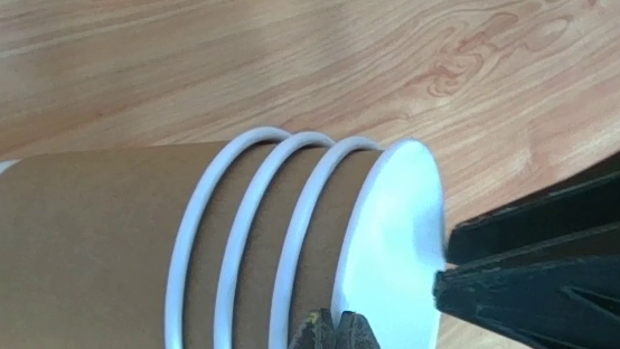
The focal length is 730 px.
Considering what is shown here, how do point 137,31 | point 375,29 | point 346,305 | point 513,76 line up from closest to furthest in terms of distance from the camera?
point 346,305, point 137,31, point 375,29, point 513,76

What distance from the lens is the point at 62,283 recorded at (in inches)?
7.40

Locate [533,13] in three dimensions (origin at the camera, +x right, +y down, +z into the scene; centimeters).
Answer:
(13.1, -9.3, 42.8)

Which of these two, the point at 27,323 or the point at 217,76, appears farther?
the point at 217,76

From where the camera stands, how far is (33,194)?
8.23 inches

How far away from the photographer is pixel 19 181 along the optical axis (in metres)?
0.218

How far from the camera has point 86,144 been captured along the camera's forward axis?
0.270 meters

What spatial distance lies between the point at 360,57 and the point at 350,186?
0.640 ft

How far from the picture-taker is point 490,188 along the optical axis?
1.389 ft

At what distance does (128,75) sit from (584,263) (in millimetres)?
179

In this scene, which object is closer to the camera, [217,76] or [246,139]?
[246,139]

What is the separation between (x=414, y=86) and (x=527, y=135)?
10.5 cm

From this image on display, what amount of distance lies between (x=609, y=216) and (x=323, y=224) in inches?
3.37

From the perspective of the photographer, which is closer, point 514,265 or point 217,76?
point 514,265

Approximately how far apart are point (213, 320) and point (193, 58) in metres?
0.157

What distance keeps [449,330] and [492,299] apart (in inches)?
9.02

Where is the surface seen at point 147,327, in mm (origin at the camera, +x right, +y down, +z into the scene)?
(-38, 36, 168)

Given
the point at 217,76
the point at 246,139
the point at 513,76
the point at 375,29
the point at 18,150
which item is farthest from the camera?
the point at 513,76

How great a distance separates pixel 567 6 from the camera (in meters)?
0.450

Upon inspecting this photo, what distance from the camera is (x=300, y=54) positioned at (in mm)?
326

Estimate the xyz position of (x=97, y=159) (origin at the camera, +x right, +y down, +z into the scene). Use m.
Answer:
(-0.060, -0.004, 0.212)

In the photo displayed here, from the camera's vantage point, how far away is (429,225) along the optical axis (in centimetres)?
19.7

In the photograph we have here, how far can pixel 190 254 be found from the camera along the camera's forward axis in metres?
0.167
